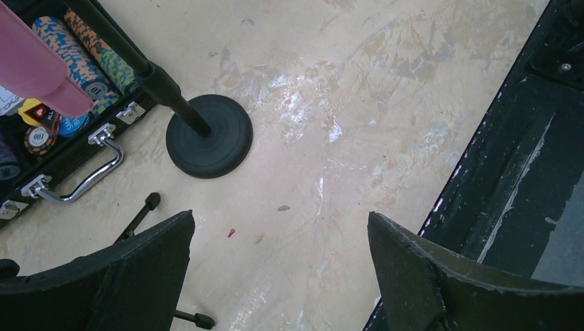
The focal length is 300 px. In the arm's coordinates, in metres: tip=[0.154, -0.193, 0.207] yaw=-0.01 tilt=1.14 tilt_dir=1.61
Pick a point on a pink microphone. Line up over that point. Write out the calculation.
Pink microphone: pixel (33, 68)
Spot straight below the gripper: (308, 240)
Error right in the picture ≈ -0.129 m
Error up in the picture ≈ 0.075 m
Picture right, in the arm's axes = (cos(yaw), sin(yaw)) = (cos(-0.01), sin(-0.01)) = (1.000, -0.010)
Picture up, in the arm's axes = (-sin(yaw), cos(yaw)) = (0.010, 1.000)
Move = error right × picture right + error up × picture up = -0.129 × (1.000, -0.010) + 0.075 × (0.010, 1.000) = (-0.128, 0.076) m
New position = tip + move = (0.154, -0.193) + (-0.128, 0.076) = (0.026, -0.117) m
Distance to move = √((-0.128)² + 0.076²) = 0.149 m
Lined up to begin with (within 0.02 m)? 0.149 ≥ 0.02, so no
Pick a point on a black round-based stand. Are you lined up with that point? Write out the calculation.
Black round-based stand: pixel (207, 155)
Spot straight below the gripper: (308, 240)
Error right in the picture ≈ -0.118 m
Error up in the picture ≈ 0.098 m
Picture right, in the arm's axes = (cos(yaw), sin(yaw)) = (cos(-0.01), sin(-0.01)) = (1.000, -0.010)
Picture up, in the arm's axes = (-sin(yaw), cos(yaw)) = (0.010, 1.000)
Move = error right × picture right + error up × picture up = -0.118 × (1.000, -0.010) + 0.098 × (0.010, 1.000) = (-0.117, 0.099) m
New position = tip + move = (0.154, -0.193) + (-0.117, 0.099) = (0.037, -0.094) m
Distance to move = √((-0.117)² + 0.099²) = 0.153 m
Lined up (within 0.02 m)? 0.153 ≥ 0.02, so no
